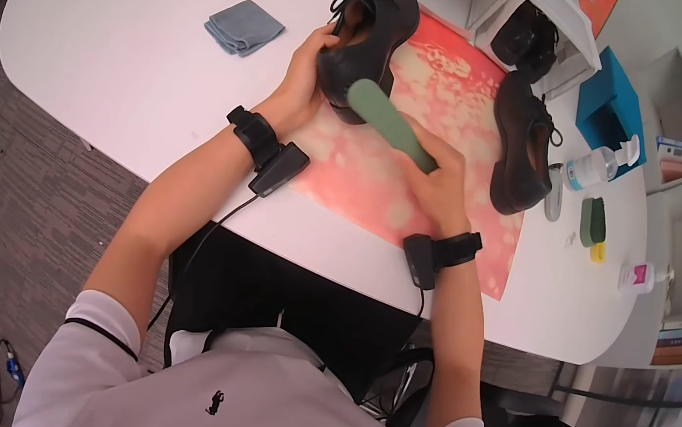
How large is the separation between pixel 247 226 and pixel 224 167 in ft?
0.27

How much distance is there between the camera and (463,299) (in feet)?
1.12

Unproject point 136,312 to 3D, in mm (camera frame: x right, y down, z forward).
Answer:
(-171, 89, 201)

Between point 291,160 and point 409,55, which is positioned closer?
point 291,160

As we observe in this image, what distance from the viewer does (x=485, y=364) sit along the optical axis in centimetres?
111.4

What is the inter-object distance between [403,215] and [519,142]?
225mm

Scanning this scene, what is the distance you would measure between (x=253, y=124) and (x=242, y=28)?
0.19 m

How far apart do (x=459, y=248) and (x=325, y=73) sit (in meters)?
0.26

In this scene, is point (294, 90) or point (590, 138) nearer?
point (294, 90)

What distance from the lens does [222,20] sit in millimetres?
348

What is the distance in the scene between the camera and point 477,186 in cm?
43.5

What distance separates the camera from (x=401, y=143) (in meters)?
0.32

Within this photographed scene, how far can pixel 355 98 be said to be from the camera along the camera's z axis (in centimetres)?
27.9

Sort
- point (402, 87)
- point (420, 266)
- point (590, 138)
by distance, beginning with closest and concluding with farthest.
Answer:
point (420, 266)
point (402, 87)
point (590, 138)

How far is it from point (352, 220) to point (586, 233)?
0.54 m

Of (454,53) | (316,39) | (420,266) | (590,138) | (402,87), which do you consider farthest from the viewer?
(590,138)

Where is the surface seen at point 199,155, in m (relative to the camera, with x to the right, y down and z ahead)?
(-0.147, -0.059, 0.282)

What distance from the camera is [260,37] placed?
367 mm

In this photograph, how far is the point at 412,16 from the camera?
0.35m

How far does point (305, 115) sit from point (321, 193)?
97 mm

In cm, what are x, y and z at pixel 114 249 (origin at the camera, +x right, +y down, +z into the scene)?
(-21.2, 3.9, 22.1)

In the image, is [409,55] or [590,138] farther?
[590,138]

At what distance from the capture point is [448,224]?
0.34 metres
